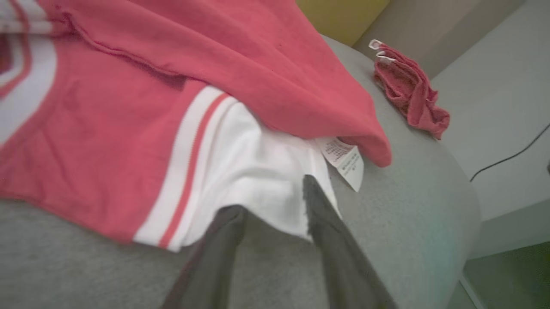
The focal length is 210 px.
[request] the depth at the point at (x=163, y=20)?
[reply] 0.107 m
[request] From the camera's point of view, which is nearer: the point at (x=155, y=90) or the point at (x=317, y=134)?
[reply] the point at (x=155, y=90)
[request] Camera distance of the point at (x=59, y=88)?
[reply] 0.091 m
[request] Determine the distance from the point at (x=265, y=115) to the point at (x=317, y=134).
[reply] 0.045 m
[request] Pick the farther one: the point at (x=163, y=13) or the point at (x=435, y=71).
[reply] the point at (x=435, y=71)
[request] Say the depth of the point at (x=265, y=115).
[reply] 0.129 m
